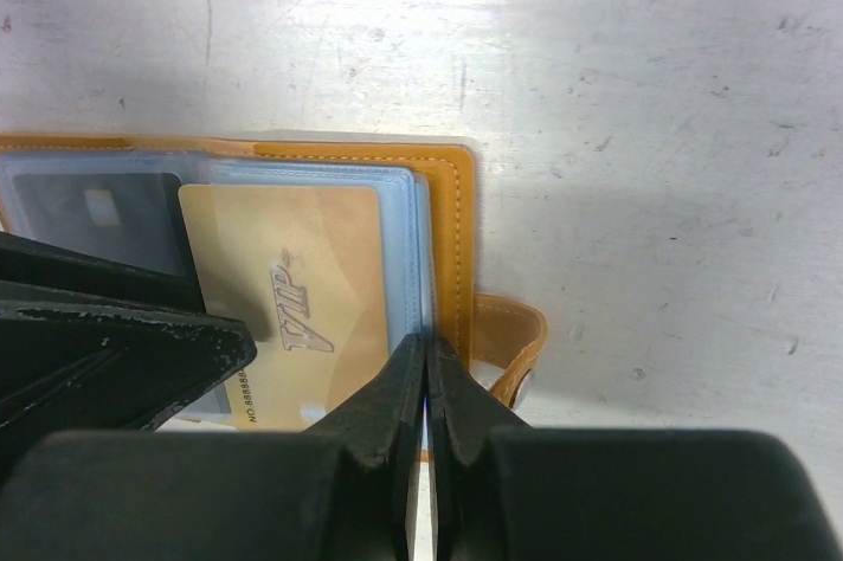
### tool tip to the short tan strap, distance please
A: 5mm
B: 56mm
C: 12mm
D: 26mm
D

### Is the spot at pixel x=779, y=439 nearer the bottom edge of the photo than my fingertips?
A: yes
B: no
A

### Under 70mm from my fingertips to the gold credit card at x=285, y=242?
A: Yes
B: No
A

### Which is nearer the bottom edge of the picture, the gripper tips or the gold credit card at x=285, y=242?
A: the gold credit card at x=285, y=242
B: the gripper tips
B

